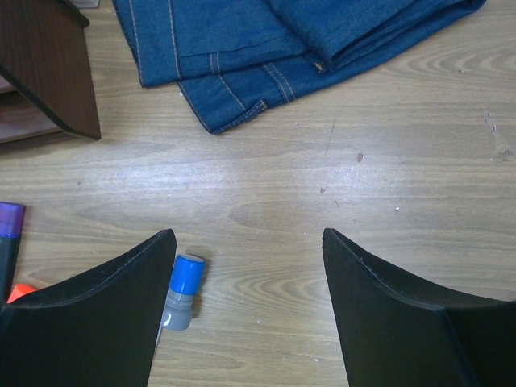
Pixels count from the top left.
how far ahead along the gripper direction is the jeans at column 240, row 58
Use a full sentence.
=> Along where the gripper points, the separation between its tips and the jeans is 209mm.
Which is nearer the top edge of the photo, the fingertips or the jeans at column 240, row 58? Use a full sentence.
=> The jeans at column 240, row 58 is closer to the top edge than the fingertips.
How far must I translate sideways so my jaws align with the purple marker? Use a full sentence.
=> Taken left-right from the claw, the purple marker is located 244mm left.
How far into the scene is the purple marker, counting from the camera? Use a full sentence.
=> The purple marker appears at a camera distance of 316mm.
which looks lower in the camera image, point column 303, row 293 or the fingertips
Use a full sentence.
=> Point column 303, row 293 is lower in the camera image.
